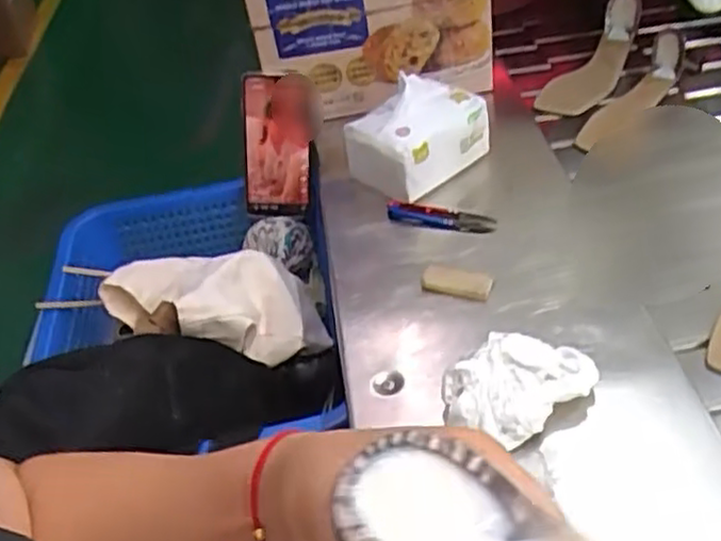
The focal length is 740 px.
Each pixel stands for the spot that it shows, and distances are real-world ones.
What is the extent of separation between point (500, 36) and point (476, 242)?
0.56m

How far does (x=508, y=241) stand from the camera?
2.262ft

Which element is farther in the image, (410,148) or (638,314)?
(410,148)

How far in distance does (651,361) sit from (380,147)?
321 mm

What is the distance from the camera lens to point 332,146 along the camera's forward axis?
90.1cm

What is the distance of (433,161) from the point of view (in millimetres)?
744

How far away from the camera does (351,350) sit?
629 mm

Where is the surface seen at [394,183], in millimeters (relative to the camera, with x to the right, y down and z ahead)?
(34, -85, 725)

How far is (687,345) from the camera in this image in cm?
60.6

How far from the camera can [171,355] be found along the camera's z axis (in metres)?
0.65

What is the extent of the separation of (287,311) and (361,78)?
0.30 m

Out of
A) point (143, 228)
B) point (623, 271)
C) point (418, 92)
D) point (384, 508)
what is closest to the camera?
point (384, 508)

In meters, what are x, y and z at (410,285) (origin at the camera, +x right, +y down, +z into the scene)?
(0.044, 0.013, 0.648)

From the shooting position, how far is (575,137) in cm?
89.3

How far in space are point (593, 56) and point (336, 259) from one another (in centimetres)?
56.4

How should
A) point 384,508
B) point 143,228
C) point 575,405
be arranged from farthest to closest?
point 143,228 > point 575,405 > point 384,508

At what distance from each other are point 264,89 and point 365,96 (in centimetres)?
11.9

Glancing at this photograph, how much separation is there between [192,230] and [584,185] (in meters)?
0.47

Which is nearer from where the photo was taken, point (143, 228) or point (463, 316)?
point (463, 316)

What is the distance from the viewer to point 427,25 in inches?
33.18

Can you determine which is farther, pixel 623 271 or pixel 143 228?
pixel 143 228

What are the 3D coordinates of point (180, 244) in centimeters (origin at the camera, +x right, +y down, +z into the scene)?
(-22.2, -3.3, 93.0)

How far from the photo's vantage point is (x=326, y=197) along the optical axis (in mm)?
935
